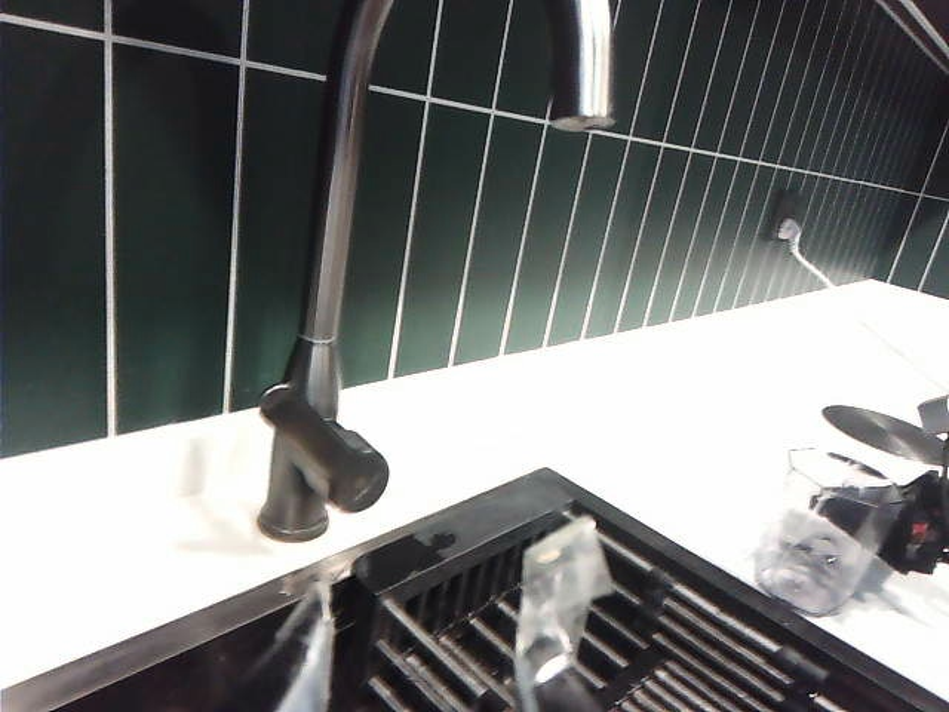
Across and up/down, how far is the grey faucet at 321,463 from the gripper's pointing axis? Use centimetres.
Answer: left 9 centimetres, down 16 centimetres
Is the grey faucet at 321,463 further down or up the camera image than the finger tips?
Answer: up
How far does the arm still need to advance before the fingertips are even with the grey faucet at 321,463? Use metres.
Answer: 0.24 metres
